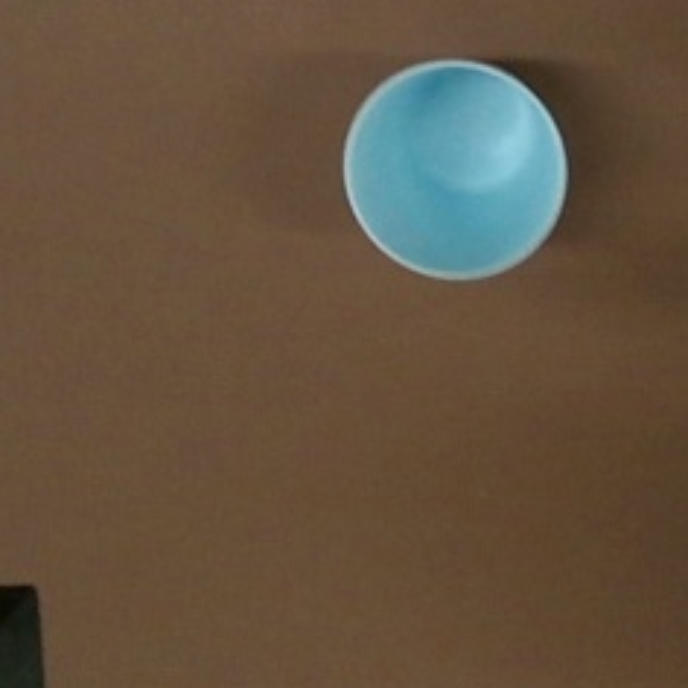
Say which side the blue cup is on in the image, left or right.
Right.
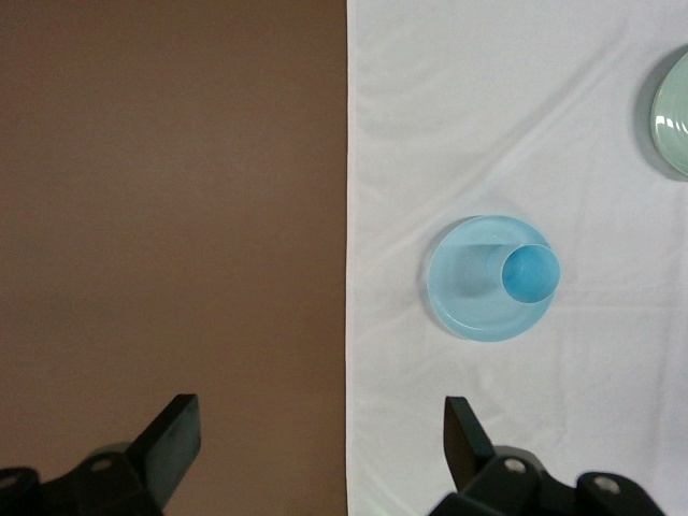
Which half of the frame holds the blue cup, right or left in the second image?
Right.
